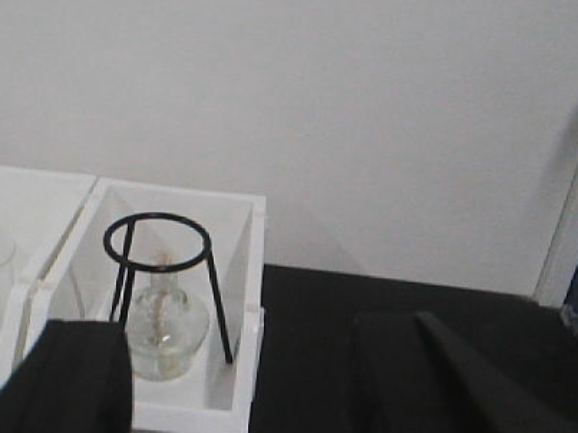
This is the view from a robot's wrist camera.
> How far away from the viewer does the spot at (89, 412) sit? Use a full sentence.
Seen from the camera, the spot at (89, 412) lies at a depth of 8.7 centimetres.
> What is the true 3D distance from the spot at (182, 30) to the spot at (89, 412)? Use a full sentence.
Measured in 3D, the distance from the spot at (182, 30) to the spot at (89, 412) is 58.6 centimetres.
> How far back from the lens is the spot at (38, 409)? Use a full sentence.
From the look of it, the spot at (38, 409) is 8.8 centimetres from the camera.
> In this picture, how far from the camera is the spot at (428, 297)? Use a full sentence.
The spot at (428, 297) appears at a camera distance of 73.9 centimetres.
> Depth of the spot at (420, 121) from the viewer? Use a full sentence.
The picture puts the spot at (420, 121) at a depth of 67.4 centimetres.
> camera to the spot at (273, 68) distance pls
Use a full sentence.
The picture puts the spot at (273, 68) at a depth of 65.1 centimetres.
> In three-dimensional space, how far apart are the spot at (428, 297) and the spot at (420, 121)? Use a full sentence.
Measured point to point, the spot at (428, 297) and the spot at (420, 121) are 18.4 centimetres apart.
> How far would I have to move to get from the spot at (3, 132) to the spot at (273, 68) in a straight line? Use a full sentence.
The actual distance between the spot at (3, 132) and the spot at (273, 68) is close to 27.7 centimetres.
